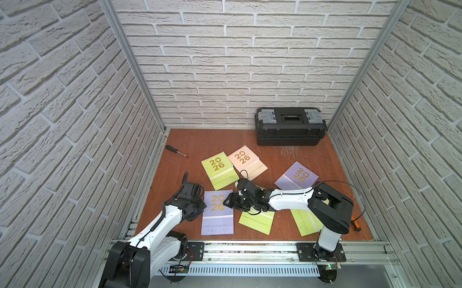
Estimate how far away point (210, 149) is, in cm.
111.6
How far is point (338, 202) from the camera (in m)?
0.504
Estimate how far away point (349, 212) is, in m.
0.490
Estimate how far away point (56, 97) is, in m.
0.521
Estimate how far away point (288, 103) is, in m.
1.124
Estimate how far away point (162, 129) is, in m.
1.252
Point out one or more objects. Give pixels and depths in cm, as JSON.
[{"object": "black plastic toolbox", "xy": [274, 126], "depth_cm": 101.4}, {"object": "black handled screwdriver", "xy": [169, 148], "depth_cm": 110.9}]
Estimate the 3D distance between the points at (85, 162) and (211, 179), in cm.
54.7
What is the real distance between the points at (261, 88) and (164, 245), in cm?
90.7
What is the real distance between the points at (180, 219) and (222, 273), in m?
0.323
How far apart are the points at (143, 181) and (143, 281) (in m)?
0.705
